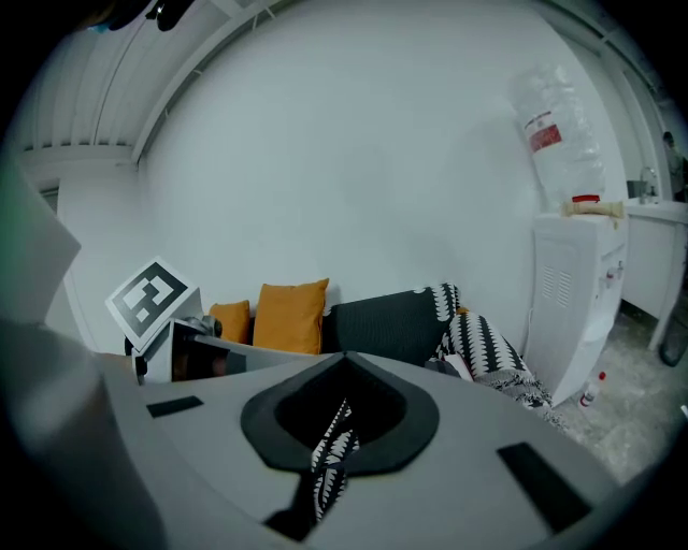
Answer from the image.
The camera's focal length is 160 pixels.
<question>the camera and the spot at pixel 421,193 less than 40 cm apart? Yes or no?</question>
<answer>No</answer>
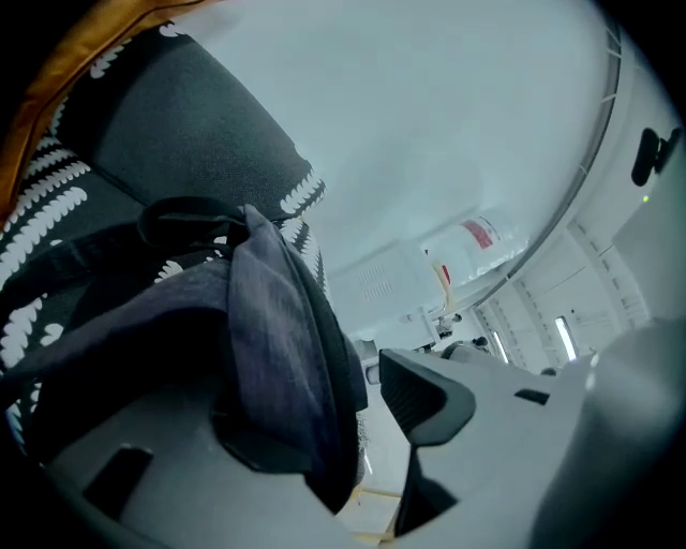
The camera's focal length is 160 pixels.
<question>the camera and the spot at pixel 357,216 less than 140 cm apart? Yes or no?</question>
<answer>Yes</answer>
